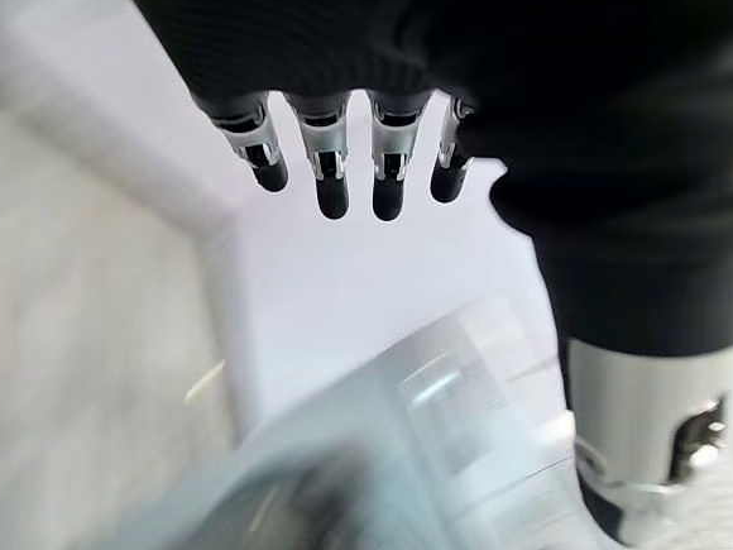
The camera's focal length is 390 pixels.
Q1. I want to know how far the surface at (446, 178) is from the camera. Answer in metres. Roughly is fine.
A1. 0.19

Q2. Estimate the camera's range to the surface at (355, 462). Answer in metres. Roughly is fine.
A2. 0.48

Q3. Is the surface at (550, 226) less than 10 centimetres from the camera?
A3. yes

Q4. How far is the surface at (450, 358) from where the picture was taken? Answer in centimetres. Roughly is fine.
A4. 48

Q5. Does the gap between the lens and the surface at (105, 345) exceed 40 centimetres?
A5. yes

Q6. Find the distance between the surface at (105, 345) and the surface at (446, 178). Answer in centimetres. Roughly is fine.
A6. 86

